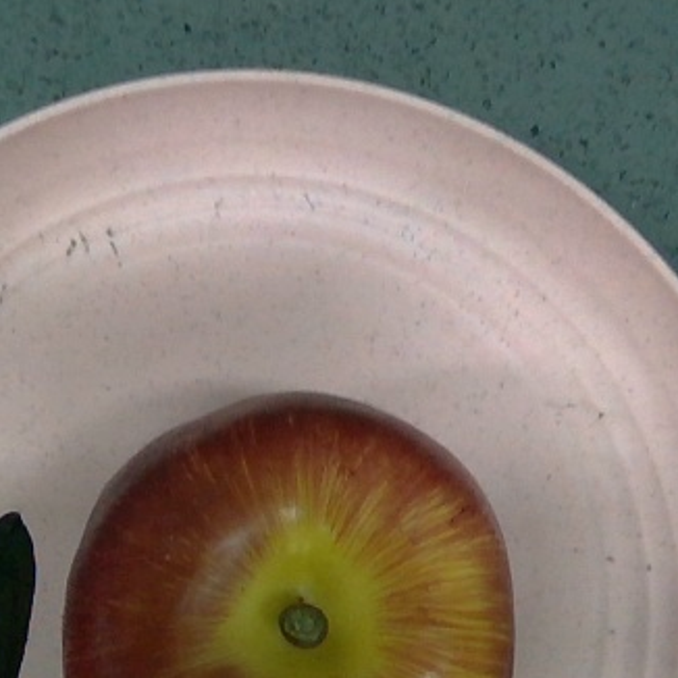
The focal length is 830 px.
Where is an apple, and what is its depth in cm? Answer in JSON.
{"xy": [288, 604], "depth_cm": 11.7}
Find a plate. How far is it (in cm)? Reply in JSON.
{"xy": [159, 250], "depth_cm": 20.1}
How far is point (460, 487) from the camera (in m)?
0.128
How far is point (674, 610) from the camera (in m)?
0.187
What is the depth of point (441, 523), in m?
0.121
